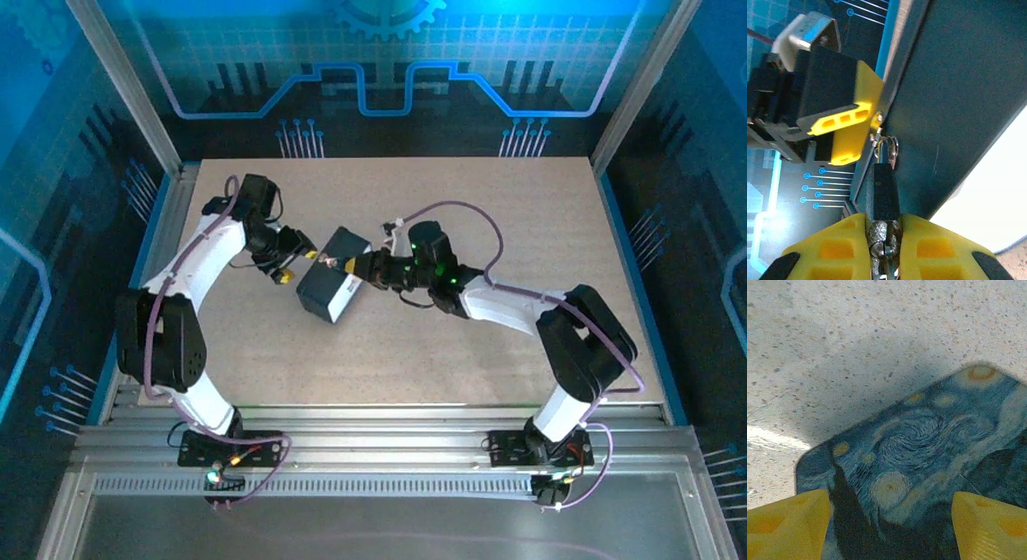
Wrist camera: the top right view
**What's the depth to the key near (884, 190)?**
9 centimetres

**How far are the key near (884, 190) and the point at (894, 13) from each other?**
60 centimetres

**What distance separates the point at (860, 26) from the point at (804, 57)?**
51 centimetres

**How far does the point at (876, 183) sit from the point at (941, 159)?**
3 centimetres

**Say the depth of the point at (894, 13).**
58 centimetres

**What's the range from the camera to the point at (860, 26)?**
60 centimetres

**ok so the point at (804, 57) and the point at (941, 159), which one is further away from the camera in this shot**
the point at (804, 57)

